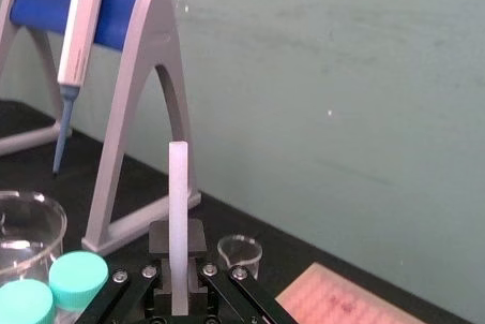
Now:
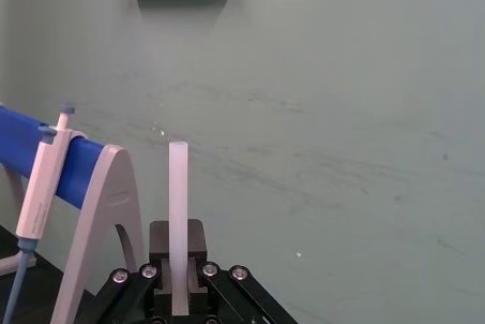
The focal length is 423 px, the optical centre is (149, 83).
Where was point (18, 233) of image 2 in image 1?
[59, 84]
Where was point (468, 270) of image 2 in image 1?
out of view
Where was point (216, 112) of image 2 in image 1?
out of view
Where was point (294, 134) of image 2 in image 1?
out of view
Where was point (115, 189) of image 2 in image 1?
[156, 27]
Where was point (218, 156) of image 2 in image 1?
[247, 24]
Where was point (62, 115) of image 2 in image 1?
out of view
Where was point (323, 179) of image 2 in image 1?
[358, 34]
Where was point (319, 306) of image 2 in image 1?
[349, 158]
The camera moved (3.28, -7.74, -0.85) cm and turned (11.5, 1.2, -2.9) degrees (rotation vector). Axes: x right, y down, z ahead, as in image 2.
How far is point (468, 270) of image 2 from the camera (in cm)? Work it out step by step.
Match in image 1: out of view, so can't triangulate
Depth by eye ≈ 52.3 cm
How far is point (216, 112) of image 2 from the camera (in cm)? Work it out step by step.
Match in image 1: out of view, so can't triangulate
Depth by eye ≈ 78.7 cm
